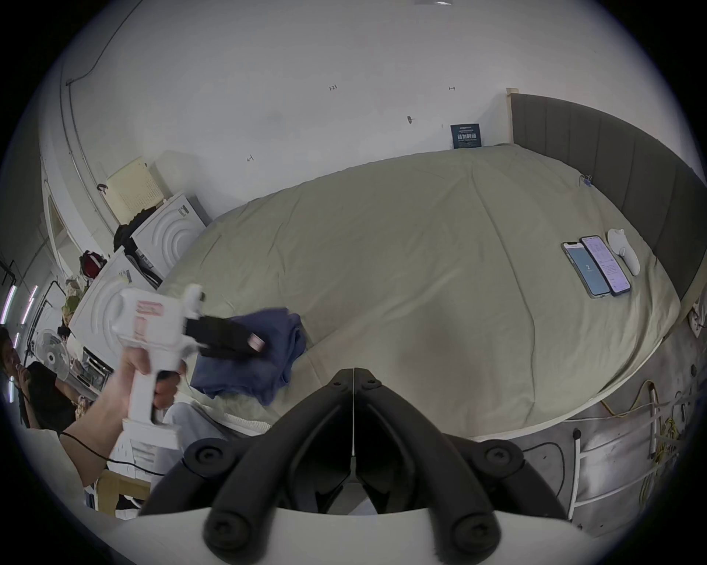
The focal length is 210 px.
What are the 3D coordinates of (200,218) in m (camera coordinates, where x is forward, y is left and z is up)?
(1.286, 1.184, 0.496)

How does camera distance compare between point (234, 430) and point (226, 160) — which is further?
point (226, 160)

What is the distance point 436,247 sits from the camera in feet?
1.323

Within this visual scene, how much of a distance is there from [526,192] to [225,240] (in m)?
1.142

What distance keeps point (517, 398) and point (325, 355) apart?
286 mm

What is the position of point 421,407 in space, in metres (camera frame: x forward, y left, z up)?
(0.226, -0.085, -0.157)

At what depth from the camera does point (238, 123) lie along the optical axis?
893mm

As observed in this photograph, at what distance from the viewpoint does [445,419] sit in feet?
0.675

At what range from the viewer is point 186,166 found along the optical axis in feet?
3.502

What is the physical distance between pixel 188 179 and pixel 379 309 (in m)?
1.753

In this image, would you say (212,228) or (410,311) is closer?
(410,311)

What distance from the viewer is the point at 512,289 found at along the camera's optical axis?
287 millimetres

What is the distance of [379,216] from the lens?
540 mm

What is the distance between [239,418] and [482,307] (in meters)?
0.455

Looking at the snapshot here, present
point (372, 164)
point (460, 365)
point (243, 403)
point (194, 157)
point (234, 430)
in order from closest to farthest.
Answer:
point (460, 365), point (243, 403), point (234, 430), point (372, 164), point (194, 157)

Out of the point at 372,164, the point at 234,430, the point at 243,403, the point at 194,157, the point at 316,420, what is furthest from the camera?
the point at 194,157

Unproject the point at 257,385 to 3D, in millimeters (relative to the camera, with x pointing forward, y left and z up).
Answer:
(269, 145, -155)

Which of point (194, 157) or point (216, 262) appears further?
point (194, 157)

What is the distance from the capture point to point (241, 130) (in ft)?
3.050

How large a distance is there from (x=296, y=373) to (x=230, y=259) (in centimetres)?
54.4

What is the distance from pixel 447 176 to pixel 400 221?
31.4 centimetres

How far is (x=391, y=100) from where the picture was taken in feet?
2.626

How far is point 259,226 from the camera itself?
778 millimetres
